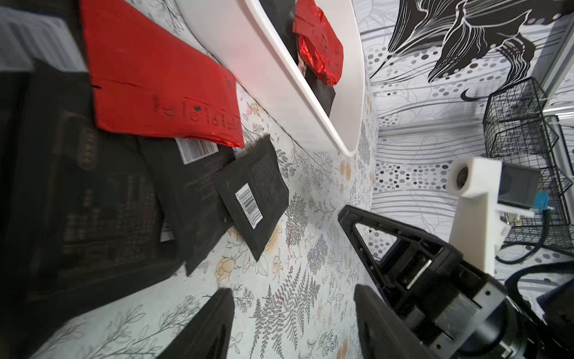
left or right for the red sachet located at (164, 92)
Left.

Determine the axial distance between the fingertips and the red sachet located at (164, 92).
~1.7 inches.

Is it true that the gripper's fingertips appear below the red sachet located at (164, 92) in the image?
Yes.

